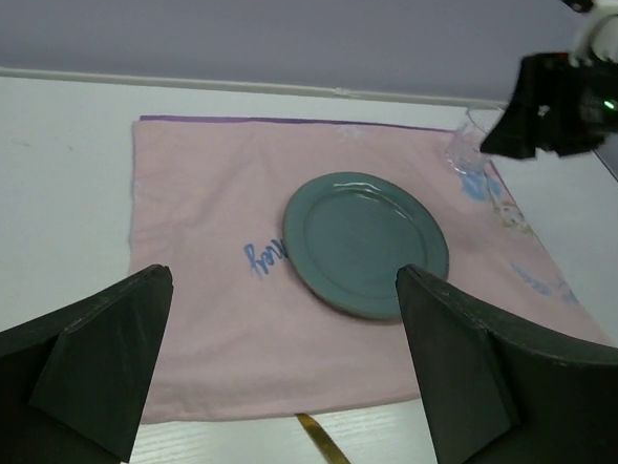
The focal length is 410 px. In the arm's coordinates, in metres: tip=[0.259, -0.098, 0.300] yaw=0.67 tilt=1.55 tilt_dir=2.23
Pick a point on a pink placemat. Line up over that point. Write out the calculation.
Pink placemat: pixel (254, 349)
Going straight down, the gripper lands at: (230, 436)
Offset right in the picture ≈ 0.016 m
Offset up in the picture ≈ 0.080 m
Picture right, in the arm's axes = (cos(yaw), sin(yaw)) = (cos(0.67), sin(0.67)) = (0.784, 0.621)
Picture up, in the arm's axes = (-sin(yaw), cos(yaw)) = (-0.621, 0.784)
Move = offset right × picture right + offset up × picture up = 0.016 × (0.784, 0.621) + 0.080 × (-0.621, 0.784) = (-0.037, 0.073) m
New position = tip + move = (0.259, -0.098) + (-0.037, 0.073) = (0.222, -0.025) m
Distance to move = √((-0.037)² + 0.073²) = 0.082 m
Lined up before moving (within 0.02 m)? 0.082 ≥ 0.02, so no
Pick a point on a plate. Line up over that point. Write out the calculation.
Plate: pixel (355, 228)
Going straight down, the gripper lands at: (230, 436)
Offset right in the picture ≈ 0.138 m
Offset up in the picture ≈ 0.249 m
Picture right, in the arm's axes = (cos(yaw), sin(yaw)) = (cos(0.67), sin(0.67)) = (0.784, 0.621)
Picture up, in the arm's axes = (-sin(yaw), cos(yaw)) = (-0.621, 0.784)
Move = offset right × picture right + offset up × picture up = 0.138 × (0.784, 0.621) + 0.249 × (-0.621, 0.784) = (-0.046, 0.281) m
New position = tip + move = (0.259, -0.098) + (-0.046, 0.281) = (0.213, 0.183) m
Distance to move = √((-0.046)² + 0.281²) = 0.285 m
Lined up before moving (within 0.02 m)? 0.285 ≥ 0.02, so no
